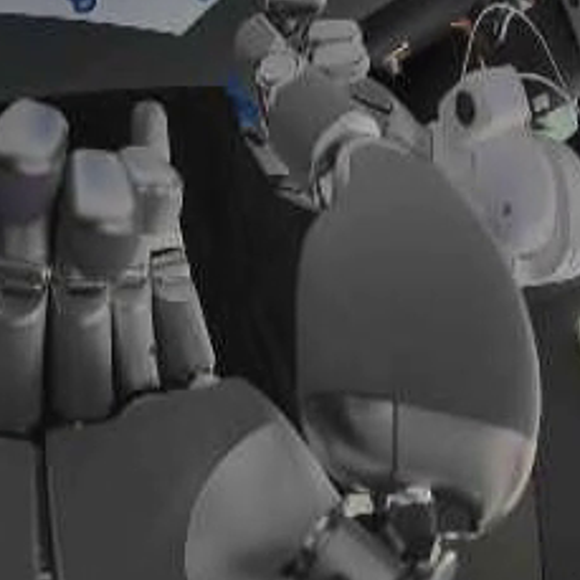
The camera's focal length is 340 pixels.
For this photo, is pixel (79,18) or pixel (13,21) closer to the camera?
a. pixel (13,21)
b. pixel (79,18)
a
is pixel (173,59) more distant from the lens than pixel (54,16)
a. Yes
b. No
a
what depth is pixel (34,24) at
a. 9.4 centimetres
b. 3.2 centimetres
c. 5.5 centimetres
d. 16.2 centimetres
d
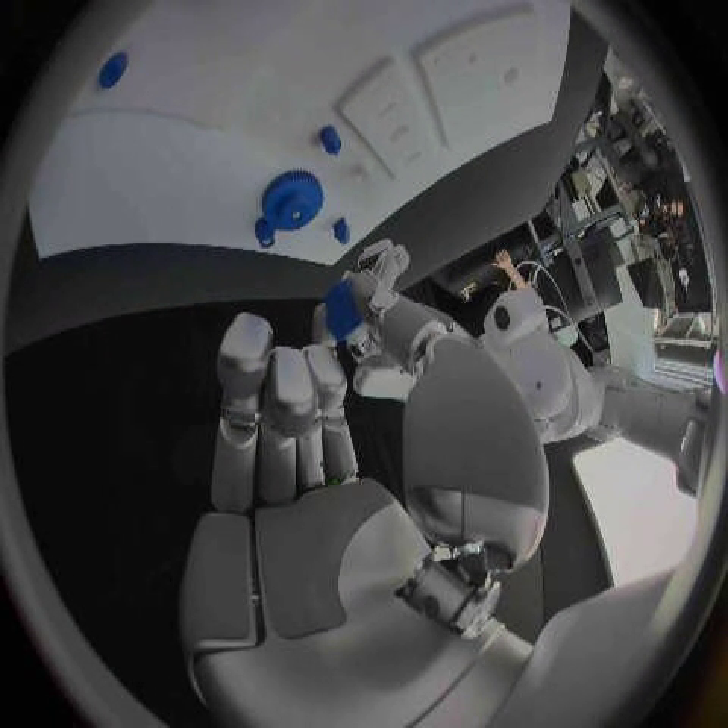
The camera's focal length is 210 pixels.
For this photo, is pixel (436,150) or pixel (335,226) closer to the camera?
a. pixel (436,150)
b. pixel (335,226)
a
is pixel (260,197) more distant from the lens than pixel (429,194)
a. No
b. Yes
a
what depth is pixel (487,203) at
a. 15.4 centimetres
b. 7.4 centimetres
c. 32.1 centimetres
c
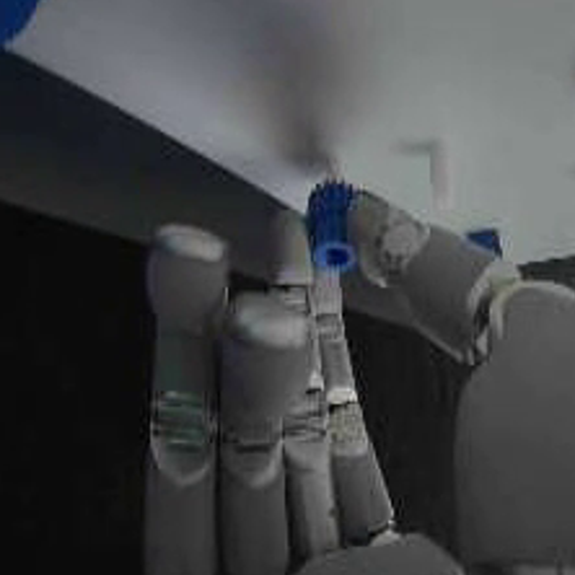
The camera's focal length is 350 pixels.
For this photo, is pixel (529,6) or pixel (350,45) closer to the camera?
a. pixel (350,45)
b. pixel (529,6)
b
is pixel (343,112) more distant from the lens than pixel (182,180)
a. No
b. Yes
a
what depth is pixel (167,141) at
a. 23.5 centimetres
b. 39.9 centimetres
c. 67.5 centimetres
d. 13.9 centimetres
d
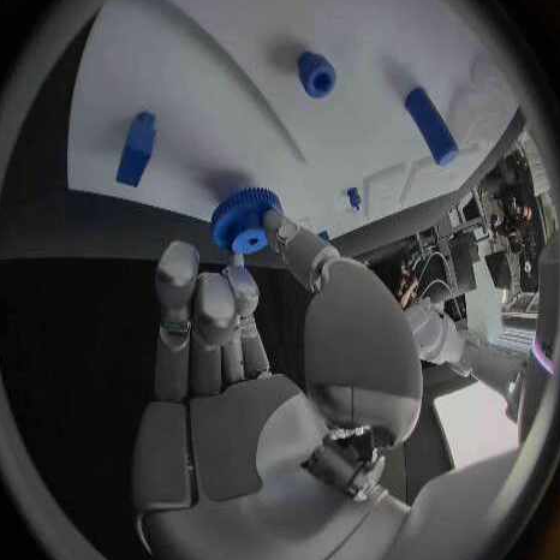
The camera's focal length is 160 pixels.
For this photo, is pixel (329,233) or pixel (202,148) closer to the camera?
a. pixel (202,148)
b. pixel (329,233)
a
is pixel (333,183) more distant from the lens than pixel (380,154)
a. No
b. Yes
b
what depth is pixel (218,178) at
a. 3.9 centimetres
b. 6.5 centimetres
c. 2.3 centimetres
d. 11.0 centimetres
d
